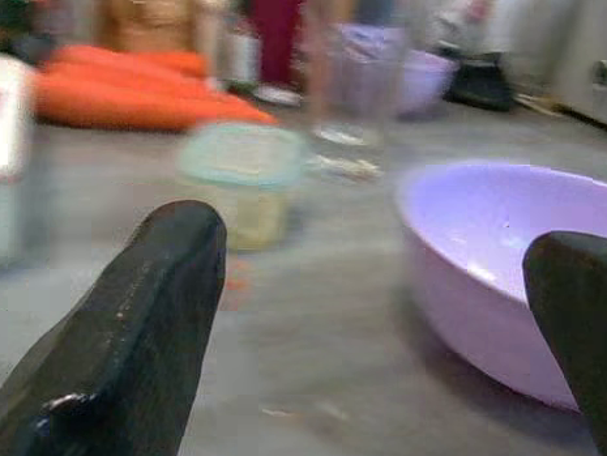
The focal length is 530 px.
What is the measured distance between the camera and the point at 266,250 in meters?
0.29

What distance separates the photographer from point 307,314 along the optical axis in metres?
0.24

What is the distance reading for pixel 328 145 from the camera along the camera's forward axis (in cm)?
38.0

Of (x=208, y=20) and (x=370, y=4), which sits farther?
(x=208, y=20)

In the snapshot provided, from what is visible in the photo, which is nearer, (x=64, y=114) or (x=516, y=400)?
(x=516, y=400)

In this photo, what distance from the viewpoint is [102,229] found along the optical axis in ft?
0.95

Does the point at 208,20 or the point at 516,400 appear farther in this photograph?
the point at 208,20

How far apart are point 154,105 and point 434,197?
27.2 centimetres

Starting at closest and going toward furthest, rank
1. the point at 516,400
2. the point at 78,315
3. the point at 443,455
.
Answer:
the point at 78,315 < the point at 443,455 < the point at 516,400

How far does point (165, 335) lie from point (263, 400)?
131mm

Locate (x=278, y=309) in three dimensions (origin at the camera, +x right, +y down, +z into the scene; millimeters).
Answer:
(-11, 36, 242)

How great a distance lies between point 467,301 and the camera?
17.7 centimetres

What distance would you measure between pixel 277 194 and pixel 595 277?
200 mm

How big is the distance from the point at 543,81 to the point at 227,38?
46.0 cm

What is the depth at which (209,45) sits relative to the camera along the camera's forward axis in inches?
22.46

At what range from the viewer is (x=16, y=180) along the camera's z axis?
0.735ft

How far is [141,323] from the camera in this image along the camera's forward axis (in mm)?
65

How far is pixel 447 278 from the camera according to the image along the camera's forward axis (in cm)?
18.2

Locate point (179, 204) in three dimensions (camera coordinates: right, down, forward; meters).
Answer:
(-0.023, -0.004, 0.099)

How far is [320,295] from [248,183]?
2.56 inches

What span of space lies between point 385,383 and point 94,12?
530 millimetres

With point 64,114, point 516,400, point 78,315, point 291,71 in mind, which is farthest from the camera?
point 291,71

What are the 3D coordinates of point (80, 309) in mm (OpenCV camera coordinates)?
(-28, 10, 69)
